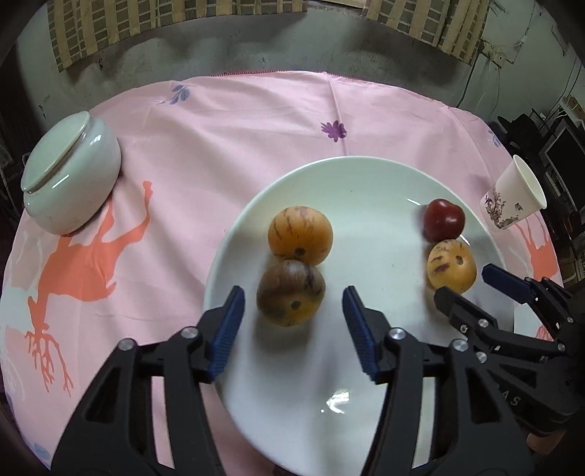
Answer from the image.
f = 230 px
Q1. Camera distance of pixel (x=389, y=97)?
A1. 11.6 inches

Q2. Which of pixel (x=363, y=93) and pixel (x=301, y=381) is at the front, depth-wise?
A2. Pixel (x=301, y=381)

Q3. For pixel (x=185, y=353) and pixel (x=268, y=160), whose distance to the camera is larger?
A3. Pixel (x=268, y=160)

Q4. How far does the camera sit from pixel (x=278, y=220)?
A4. 5.3 inches

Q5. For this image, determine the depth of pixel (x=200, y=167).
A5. 7.7 inches

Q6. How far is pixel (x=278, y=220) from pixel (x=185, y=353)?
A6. 3.6 inches

